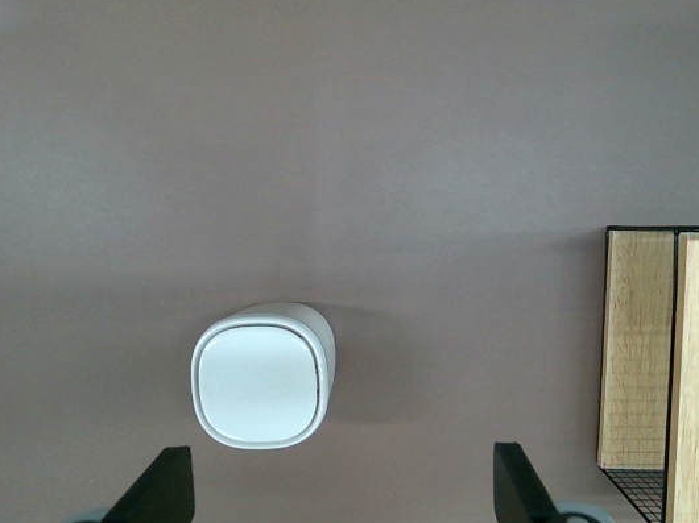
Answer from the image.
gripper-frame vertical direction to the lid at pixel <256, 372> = Down.
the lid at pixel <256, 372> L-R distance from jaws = Left by 11 cm.
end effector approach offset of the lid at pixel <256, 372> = 32 cm.
